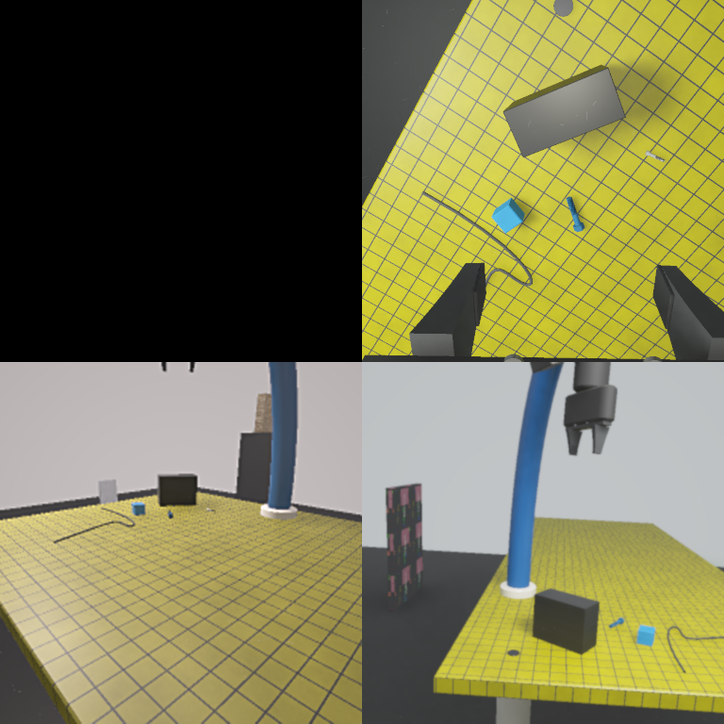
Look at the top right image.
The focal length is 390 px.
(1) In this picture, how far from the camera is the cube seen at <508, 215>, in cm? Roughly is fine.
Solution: 48 centimeters
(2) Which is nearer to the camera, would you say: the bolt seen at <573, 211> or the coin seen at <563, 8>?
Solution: The coin
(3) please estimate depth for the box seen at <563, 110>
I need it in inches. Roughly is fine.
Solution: 15 inches
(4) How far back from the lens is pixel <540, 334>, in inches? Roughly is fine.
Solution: 22 inches
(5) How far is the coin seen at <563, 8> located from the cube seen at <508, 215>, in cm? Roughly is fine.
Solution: 25 centimeters
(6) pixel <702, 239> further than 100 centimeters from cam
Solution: No
